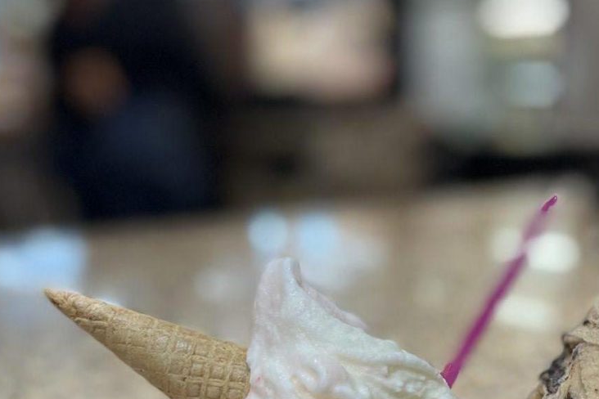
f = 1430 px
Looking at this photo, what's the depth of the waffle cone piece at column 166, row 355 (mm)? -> 474 mm from the camera.
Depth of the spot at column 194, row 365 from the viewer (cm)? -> I'd say 47.6 cm.
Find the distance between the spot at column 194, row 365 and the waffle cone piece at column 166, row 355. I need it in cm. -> Around 1.0 cm.
